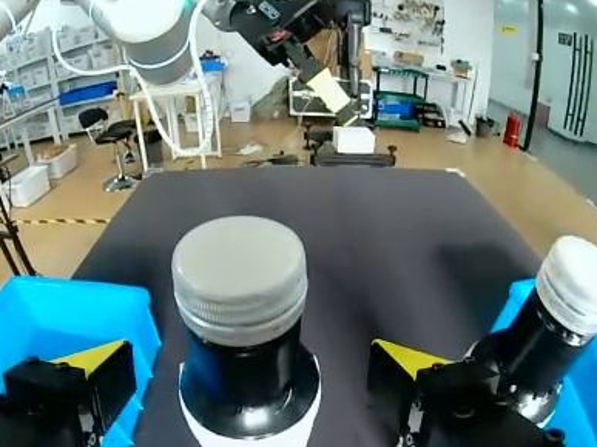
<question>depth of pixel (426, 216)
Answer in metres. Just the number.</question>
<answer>0.51</answer>
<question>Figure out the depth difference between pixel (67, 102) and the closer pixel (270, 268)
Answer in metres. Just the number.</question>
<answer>3.12</answer>
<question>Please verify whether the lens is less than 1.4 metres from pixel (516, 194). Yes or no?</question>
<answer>No.</answer>
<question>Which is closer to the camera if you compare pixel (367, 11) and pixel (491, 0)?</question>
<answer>pixel (367, 11)</answer>
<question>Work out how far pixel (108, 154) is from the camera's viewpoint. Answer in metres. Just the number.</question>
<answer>2.86</answer>
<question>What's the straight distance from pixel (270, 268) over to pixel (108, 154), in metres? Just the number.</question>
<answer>3.44</answer>
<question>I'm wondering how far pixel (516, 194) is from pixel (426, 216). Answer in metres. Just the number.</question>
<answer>2.50</answer>
